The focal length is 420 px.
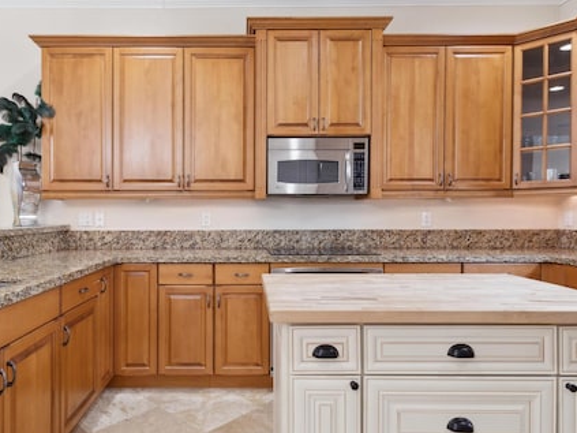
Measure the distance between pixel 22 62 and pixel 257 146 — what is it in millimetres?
2118

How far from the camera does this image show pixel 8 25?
10.6ft

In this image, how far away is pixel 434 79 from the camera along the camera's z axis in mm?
3334

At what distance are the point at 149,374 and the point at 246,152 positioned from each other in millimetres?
1738

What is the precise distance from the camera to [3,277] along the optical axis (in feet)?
5.63

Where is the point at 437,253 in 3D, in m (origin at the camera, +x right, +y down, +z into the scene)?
(1.05, 0.27, 3.19)

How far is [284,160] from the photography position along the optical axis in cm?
311

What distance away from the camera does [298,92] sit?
122 inches

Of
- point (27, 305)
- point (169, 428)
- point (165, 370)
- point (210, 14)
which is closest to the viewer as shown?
point (27, 305)

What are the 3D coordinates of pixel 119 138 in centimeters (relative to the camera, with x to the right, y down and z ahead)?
(-127, -58, 299)

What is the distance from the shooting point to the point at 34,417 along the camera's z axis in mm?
1564

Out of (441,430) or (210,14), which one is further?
(210,14)

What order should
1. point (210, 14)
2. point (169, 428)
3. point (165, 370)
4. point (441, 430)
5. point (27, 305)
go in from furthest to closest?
point (210, 14), point (165, 370), point (169, 428), point (27, 305), point (441, 430)

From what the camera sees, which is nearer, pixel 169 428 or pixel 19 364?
pixel 19 364

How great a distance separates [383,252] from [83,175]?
233cm

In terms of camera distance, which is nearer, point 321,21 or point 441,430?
point 441,430

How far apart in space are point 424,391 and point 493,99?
274 centimetres

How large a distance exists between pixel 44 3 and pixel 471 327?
12.5ft

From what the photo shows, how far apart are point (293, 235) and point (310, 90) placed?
1.12 meters

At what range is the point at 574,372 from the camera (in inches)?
52.8

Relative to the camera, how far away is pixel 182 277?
2753 millimetres

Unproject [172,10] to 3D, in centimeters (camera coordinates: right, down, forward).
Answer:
(-97, -170, 342)

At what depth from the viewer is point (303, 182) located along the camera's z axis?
3137 mm
